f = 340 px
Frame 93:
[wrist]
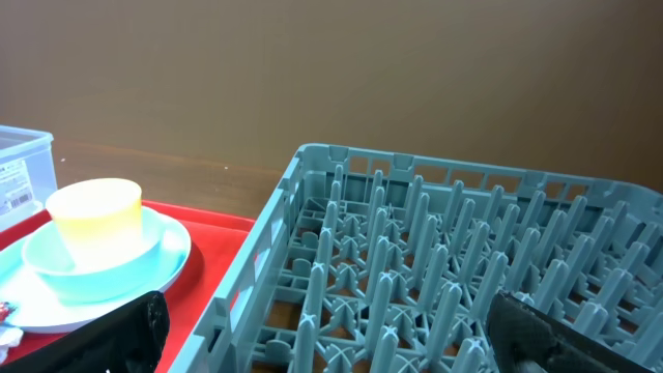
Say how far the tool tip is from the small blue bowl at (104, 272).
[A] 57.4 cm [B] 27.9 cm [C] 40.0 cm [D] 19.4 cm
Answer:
[B]
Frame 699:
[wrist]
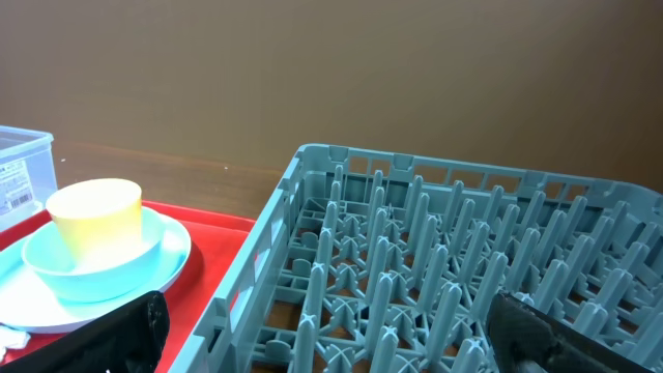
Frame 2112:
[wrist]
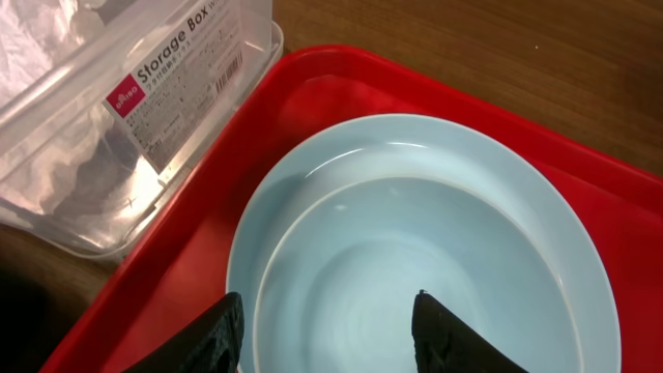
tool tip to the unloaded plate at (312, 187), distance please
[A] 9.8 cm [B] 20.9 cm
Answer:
[A]
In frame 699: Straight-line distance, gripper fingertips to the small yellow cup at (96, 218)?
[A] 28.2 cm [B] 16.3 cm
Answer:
[A]
